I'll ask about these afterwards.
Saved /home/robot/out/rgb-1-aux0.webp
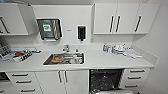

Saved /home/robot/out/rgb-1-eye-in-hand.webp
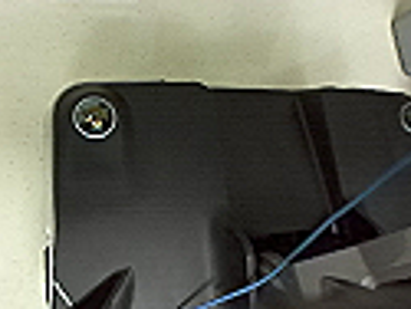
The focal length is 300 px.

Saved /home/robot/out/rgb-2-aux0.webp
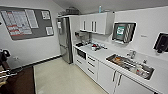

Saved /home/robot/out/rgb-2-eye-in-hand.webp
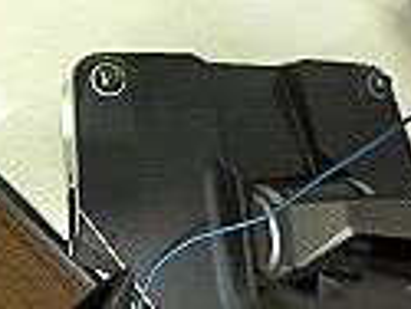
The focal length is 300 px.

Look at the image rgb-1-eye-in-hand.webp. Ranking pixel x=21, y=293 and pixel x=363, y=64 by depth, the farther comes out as pixel x=363, y=64.
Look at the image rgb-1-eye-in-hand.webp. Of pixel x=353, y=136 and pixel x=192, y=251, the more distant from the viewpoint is pixel x=353, y=136.
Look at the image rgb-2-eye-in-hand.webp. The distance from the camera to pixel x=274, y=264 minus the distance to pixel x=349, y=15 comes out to -68.3 centimeters.
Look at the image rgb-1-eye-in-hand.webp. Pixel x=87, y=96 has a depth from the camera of 37.2 centimeters.
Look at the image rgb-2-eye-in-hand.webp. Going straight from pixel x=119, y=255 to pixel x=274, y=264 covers 20.3 centimeters.
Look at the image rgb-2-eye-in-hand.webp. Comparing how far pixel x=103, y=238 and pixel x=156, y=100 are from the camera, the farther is pixel x=156, y=100.
